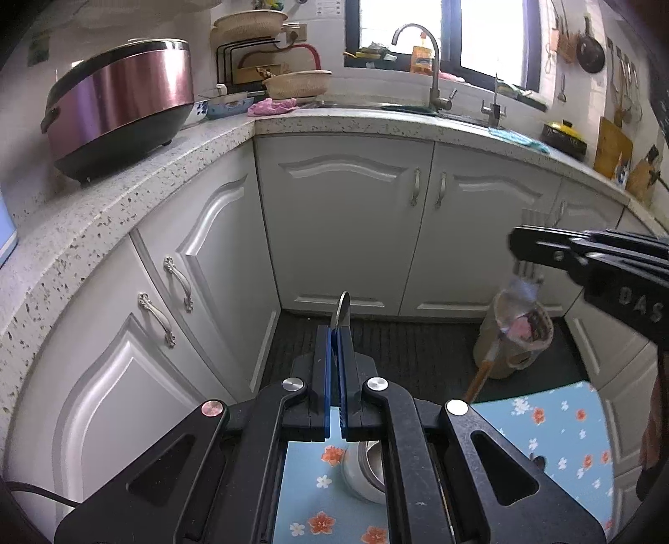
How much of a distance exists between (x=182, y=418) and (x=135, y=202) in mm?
343

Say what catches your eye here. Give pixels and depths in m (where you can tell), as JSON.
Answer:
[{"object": "maroon rice cooker", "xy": [121, 104]}, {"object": "waste bin", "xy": [517, 334]}, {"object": "steel cup", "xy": [370, 473], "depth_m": 0.145}, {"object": "fork", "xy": [523, 288], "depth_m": 0.126}, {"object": "blue flowered mat", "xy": [551, 436]}, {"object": "speckled counter", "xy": [104, 200]}]

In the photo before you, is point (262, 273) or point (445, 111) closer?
point (262, 273)

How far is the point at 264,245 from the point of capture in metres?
0.765

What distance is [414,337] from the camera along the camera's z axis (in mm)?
973

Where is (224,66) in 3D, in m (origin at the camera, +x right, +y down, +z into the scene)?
(-0.430, -0.843, 0.728)

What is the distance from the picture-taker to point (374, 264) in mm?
817

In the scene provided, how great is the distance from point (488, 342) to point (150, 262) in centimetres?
97.7

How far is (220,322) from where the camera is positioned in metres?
0.501

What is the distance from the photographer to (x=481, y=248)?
0.725 meters

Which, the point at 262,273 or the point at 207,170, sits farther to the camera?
the point at 262,273

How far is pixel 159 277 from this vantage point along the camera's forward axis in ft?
0.989

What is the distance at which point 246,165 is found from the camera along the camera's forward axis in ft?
1.849

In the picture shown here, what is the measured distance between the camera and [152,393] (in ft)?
0.891

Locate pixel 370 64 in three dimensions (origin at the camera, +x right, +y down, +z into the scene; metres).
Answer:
(0.168, -0.884, 0.818)

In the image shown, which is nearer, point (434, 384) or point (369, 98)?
point (434, 384)

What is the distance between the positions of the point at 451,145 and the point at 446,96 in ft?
1.721

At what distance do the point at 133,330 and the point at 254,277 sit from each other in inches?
18.27
